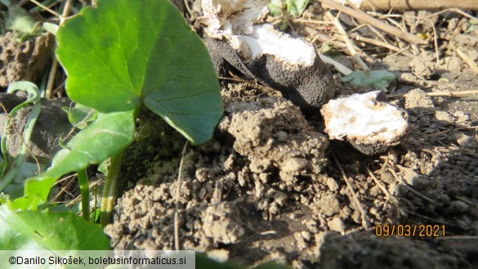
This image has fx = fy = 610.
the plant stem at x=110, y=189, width ~0.003 meters
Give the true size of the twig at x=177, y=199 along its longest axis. ~0.026 meters
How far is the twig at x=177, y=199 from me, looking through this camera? ~0.154 meters
